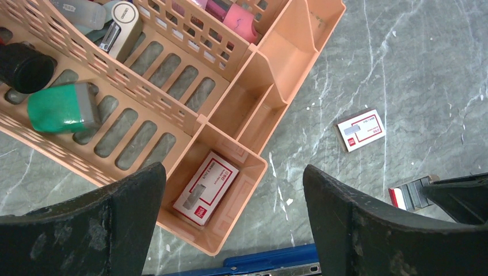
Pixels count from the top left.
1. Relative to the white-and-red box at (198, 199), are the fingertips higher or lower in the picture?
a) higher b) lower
a)
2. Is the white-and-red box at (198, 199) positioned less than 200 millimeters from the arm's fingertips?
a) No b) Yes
b)
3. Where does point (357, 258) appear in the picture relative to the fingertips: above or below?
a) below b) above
a)
